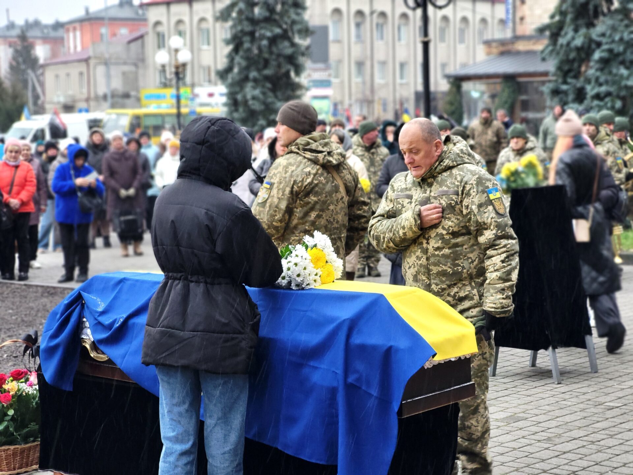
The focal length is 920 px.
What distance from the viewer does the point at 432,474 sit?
414cm

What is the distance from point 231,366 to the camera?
3740 mm

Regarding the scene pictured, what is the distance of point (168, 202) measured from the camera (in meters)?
3.86

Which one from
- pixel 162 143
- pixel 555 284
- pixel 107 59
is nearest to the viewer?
pixel 555 284

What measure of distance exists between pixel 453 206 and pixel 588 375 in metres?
3.50

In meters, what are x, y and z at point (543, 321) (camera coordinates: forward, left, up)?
(7.29, -1.81, -0.67)

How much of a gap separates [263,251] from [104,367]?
1362 millimetres

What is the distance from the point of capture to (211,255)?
3.76 metres

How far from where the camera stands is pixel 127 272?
16.2 feet

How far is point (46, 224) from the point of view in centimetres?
1761

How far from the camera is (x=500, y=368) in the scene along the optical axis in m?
7.90

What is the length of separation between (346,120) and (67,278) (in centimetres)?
4194

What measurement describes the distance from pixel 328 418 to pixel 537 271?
387 cm

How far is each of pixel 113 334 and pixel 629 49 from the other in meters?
25.6

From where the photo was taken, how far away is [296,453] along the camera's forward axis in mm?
3916

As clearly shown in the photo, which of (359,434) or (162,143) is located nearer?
(359,434)

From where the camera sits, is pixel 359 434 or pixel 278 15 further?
pixel 278 15

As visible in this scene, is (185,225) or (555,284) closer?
(185,225)

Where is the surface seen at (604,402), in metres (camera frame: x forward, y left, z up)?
(6.75, -2.12, -1.22)

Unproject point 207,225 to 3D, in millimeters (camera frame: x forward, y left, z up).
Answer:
(3742, 444, 48)

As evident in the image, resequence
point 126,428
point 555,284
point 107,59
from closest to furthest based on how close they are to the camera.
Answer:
point 126,428, point 555,284, point 107,59

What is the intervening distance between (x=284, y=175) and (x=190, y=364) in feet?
7.61

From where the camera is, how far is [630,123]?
26297 millimetres
